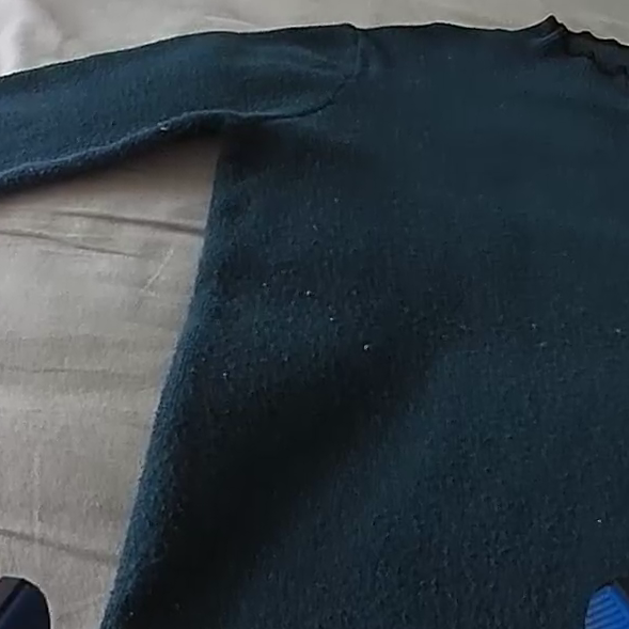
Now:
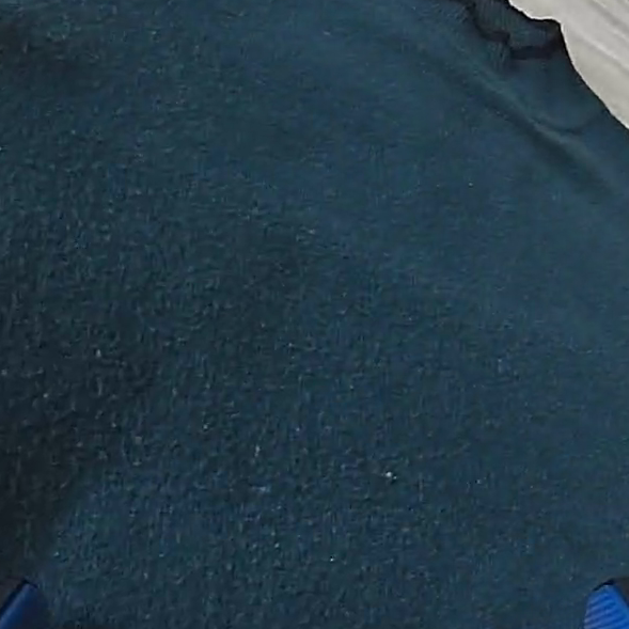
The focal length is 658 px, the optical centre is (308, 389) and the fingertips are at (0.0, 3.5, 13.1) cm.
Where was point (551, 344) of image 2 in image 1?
out of view
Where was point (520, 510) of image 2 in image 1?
out of view
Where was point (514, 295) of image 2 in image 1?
out of view
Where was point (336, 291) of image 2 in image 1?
[559, 245]
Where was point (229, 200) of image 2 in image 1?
[479, 208]
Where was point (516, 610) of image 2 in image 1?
out of view
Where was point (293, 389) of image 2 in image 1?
[547, 295]
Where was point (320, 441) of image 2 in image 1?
[571, 318]
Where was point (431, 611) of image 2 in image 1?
out of view
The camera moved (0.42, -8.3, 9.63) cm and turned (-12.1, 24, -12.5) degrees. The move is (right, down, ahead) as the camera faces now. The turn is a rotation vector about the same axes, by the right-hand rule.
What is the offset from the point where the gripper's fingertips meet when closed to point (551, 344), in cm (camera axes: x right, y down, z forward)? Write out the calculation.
Match in image 1: out of view, so can't triangulate
Depth by eye ≈ 22.7 cm
Right of the camera ≈ 8.8 cm
Down from the camera ≈ -1.6 cm
From the fingertips = (right, down, depth) - fingertips = (8.8, -1.6, 22.7) - (0.0, 3.5, 13.1) = (8.8, -5.1, 9.6) cm
Would the fingertips close on that exact spot? no
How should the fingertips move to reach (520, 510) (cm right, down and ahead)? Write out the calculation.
Match in image 1: out of view, so can't triangulate
Depth by eye ≈ 19.1 cm
Right of the camera ≈ 6.5 cm
Down from the camera ≈ 3.7 cm
From the fingertips = (right, down, depth) - fingertips = (6.5, 3.7, 19.1) - (0.0, 3.5, 13.1) = (6.5, 0.2, 6.0) cm
Would the fingertips close on that exact spot? no
